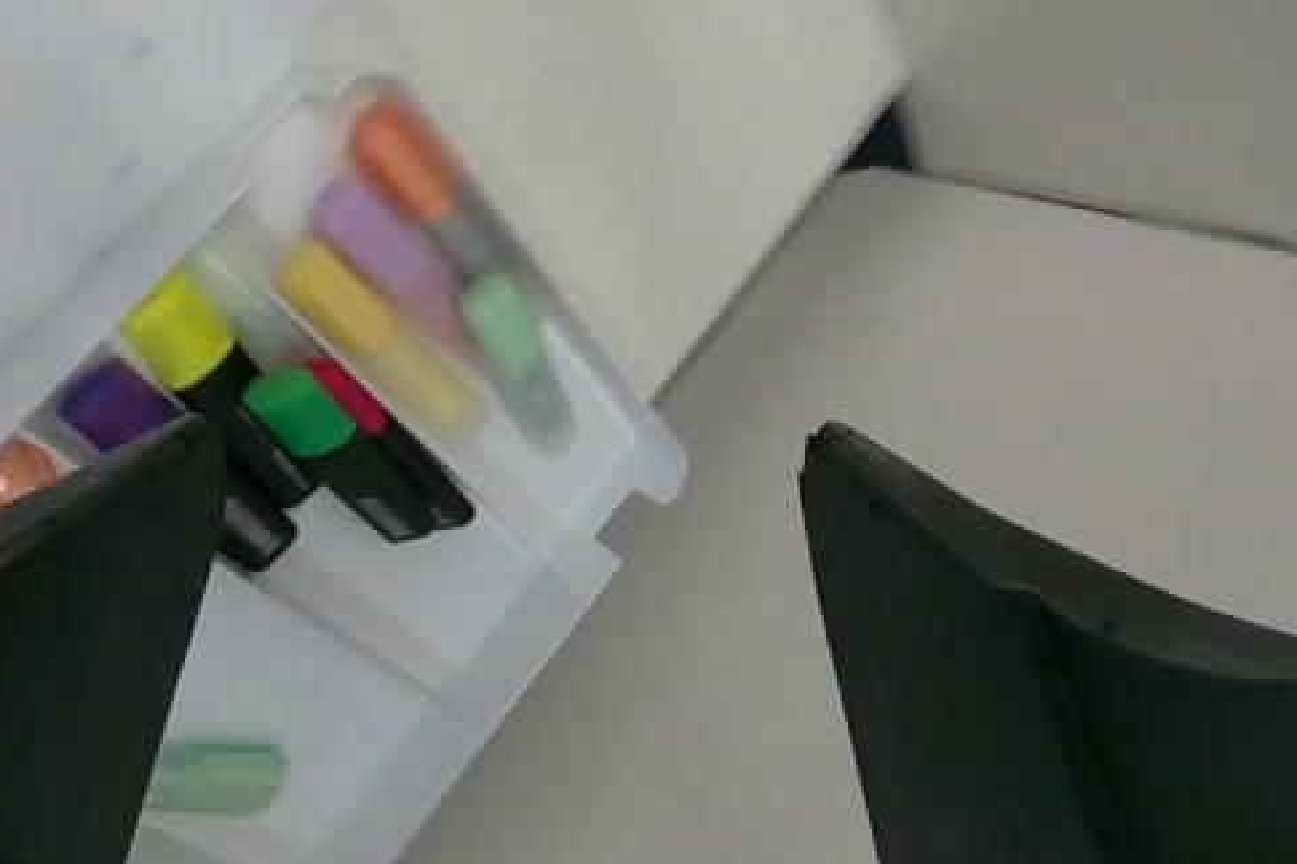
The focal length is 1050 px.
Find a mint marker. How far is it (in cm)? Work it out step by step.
Pixel: (223, 771)
Endpoints: (216, 742), (216, 814)
Apparent size = 814 - 742 = 72 px
True size ≈ 2.9 cm
Depth = focal length × true size / apparent size = 1050 × 2.9 / 72 = 42.3 cm
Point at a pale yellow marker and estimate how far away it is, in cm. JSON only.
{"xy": [370, 316], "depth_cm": 39.8}
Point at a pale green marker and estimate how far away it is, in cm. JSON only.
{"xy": [506, 325], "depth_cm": 42.5}
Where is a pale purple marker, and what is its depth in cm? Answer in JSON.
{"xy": [381, 236], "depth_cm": 39.4}
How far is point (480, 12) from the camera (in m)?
0.416
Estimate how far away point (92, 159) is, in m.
0.340
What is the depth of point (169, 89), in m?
0.349
